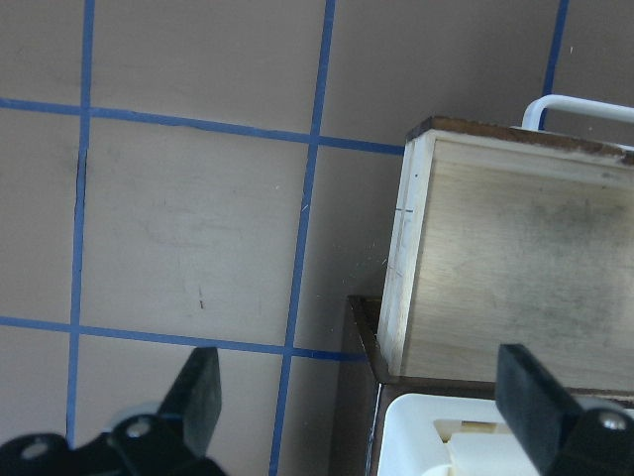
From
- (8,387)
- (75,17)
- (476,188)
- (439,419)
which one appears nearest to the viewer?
(439,419)

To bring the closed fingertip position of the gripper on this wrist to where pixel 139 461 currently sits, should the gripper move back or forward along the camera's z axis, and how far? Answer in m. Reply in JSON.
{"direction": "back", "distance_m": 0.072}

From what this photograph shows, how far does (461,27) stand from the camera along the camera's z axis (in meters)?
0.480

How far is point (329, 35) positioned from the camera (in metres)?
0.477

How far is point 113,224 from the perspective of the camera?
498 millimetres

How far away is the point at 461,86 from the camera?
0.490 m

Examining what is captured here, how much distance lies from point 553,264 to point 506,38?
0.248 m

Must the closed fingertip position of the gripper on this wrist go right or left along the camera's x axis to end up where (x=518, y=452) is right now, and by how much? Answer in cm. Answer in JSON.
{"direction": "right", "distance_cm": 9.7}

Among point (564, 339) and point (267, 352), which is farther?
point (267, 352)

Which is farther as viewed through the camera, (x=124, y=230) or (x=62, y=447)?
(x=124, y=230)

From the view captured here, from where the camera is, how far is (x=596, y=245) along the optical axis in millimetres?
395

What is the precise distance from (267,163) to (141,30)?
0.183 metres

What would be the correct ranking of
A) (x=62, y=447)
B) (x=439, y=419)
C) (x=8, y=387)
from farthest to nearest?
(x=8, y=387) > (x=439, y=419) > (x=62, y=447)

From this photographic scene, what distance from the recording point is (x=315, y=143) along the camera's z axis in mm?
493

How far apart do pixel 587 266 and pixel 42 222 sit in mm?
539

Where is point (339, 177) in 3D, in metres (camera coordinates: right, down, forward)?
(0.016, -0.064, 0.499)

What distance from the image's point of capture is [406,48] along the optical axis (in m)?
0.481

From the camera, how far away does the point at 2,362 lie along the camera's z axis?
0.517 meters

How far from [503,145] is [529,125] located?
0.127ft

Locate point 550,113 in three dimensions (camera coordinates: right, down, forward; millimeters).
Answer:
(243, -133, 498)

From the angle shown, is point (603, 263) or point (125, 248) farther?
point (125, 248)

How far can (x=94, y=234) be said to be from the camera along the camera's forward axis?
1.637 feet

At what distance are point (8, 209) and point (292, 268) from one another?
309 mm

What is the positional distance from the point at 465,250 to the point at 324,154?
18.7cm

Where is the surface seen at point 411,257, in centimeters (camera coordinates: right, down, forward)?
(6.4, 1.5, 34.0)

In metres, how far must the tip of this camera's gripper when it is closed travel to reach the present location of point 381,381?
0.165

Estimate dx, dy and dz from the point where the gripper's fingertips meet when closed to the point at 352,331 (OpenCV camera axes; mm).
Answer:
(15, 53, 289)
